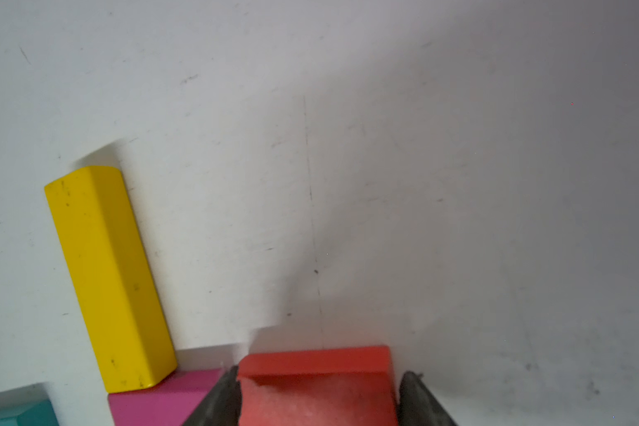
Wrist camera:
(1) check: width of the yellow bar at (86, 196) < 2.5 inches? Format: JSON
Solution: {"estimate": true}
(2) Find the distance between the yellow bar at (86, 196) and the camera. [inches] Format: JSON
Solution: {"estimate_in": 4.5}
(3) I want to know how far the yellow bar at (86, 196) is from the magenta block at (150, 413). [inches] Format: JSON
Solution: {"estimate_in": 3.5}
